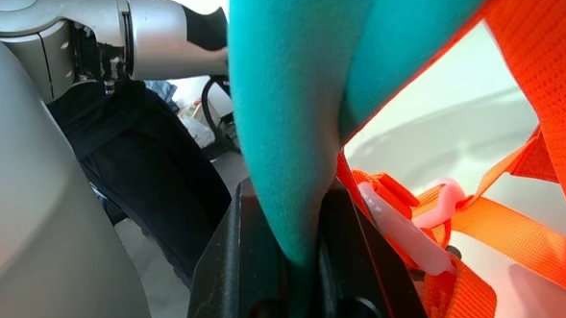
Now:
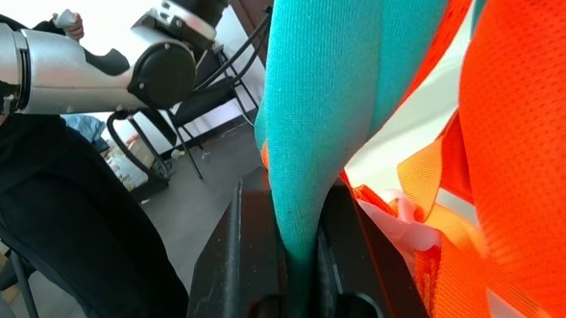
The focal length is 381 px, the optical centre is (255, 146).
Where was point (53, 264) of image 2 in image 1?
[139, 215]
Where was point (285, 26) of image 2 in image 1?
moved
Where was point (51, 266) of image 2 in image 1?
[138, 215]
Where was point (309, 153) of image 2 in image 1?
moved
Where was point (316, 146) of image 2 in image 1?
moved
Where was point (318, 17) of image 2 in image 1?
moved
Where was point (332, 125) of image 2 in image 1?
moved
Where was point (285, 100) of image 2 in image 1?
moved
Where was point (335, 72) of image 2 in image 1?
moved
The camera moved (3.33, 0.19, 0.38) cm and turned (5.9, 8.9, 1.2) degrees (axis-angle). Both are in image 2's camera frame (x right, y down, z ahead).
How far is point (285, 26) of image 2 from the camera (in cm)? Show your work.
Same point in image 1: it moved, so can't triangulate
Depth ~ 6.2 cm
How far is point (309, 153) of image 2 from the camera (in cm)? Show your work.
Same point in image 1: it moved, so can't triangulate
Depth ~ 6.2 cm
